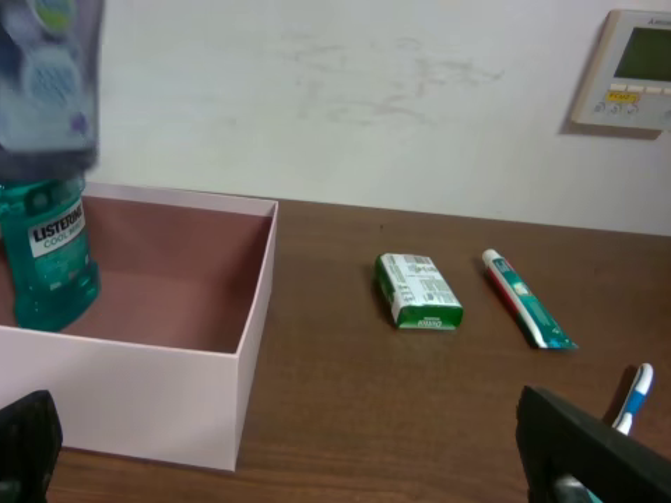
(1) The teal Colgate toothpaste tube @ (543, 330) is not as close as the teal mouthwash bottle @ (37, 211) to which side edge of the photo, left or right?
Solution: left
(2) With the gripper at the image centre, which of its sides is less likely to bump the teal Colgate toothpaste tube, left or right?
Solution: left
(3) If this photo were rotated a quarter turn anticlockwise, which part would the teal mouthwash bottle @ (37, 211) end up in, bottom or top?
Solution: bottom
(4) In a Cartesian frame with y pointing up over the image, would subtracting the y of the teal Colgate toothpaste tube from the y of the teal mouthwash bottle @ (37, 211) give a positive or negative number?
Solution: positive
